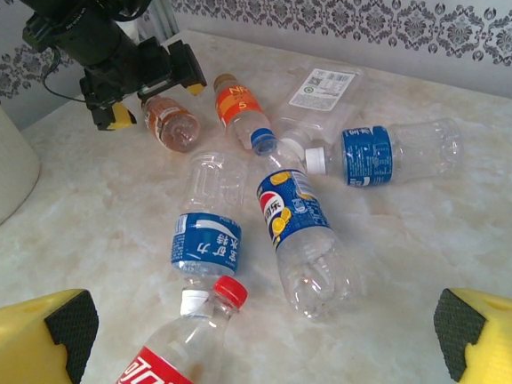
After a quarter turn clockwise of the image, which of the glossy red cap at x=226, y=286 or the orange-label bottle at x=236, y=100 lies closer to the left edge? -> the glossy red cap
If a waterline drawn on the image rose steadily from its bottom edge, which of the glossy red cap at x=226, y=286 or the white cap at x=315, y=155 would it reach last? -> the white cap
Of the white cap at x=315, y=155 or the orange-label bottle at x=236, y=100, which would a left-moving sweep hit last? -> the orange-label bottle
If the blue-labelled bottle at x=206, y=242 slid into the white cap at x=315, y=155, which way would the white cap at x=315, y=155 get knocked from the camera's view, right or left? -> right
